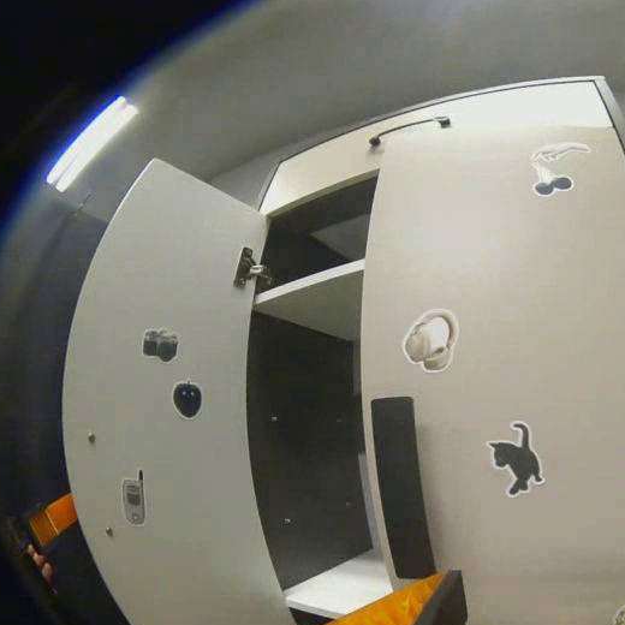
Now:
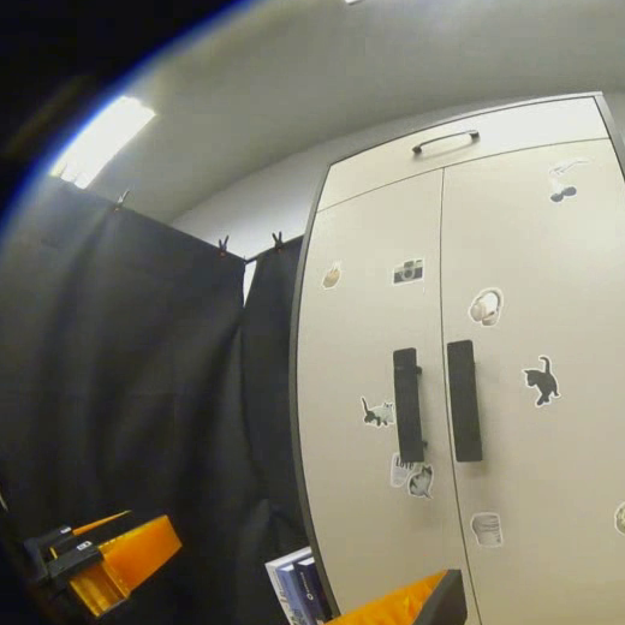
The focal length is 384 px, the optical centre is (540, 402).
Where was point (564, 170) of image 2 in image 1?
[554, 155]
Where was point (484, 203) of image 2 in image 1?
[449, 200]
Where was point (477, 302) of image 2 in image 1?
[431, 336]
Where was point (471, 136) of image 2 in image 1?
[441, 123]
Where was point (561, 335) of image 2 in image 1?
[547, 387]
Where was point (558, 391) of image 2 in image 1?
[540, 466]
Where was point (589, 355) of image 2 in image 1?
[585, 416]
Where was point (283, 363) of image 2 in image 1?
hidden
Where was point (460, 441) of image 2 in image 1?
[408, 535]
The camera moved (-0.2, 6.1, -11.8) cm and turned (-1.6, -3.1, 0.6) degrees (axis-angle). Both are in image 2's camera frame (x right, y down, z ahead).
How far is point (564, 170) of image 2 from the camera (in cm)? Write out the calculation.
Same point in image 1: (554, 155)
Lens distortion: too large to triangulate
Depth ~ 43.4 cm
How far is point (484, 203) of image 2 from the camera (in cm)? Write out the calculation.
Same point in image 1: (449, 200)
Lens distortion: too large to triangulate
Depth ~ 44.5 cm
